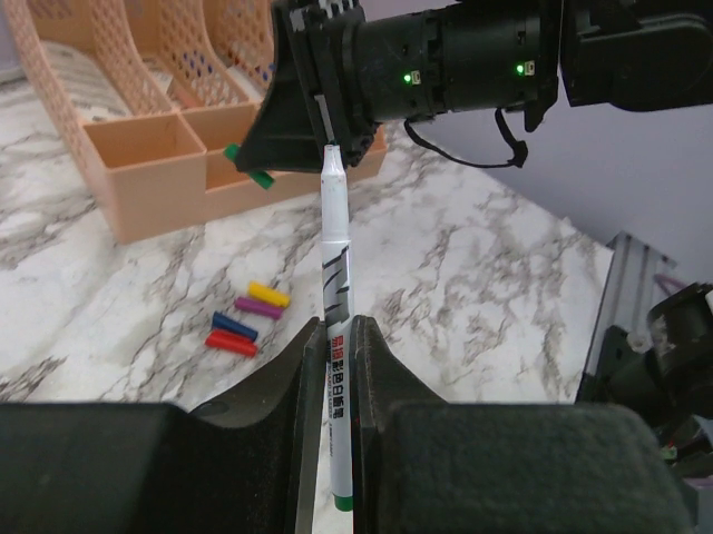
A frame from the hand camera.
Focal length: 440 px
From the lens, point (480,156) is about 683 mm away.
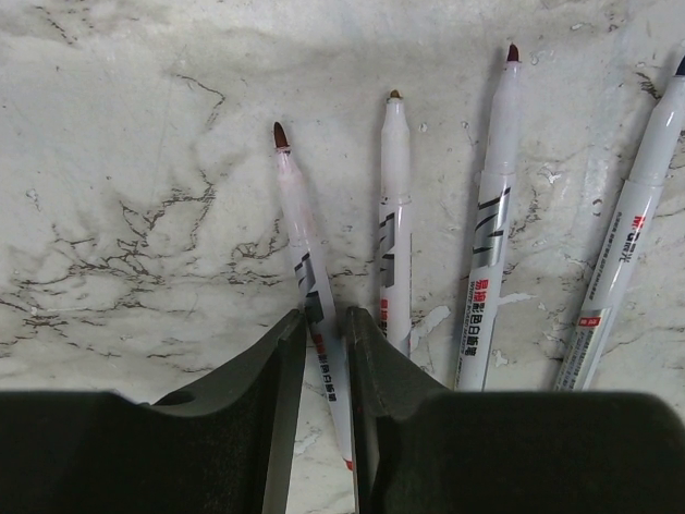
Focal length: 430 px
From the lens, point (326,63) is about 118 mm away.
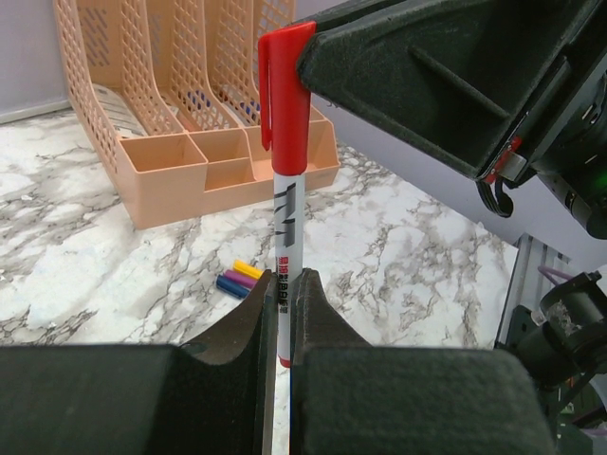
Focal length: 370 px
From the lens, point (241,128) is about 513 mm away.
